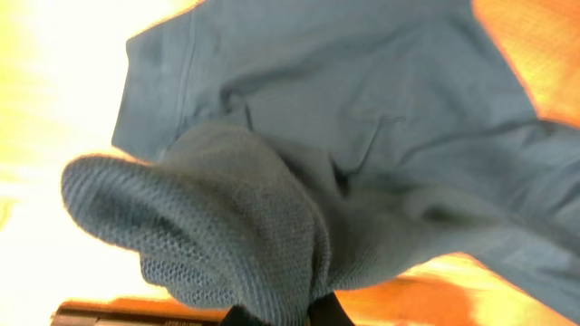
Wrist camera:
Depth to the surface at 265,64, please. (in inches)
13.2 inches
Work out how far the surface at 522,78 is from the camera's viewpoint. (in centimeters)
40.4 centimeters
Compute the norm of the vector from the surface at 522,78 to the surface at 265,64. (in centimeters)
35.7 centimeters
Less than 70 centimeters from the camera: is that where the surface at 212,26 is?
yes
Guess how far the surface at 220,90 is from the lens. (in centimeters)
33.2 centimeters
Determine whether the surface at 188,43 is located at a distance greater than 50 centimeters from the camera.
no
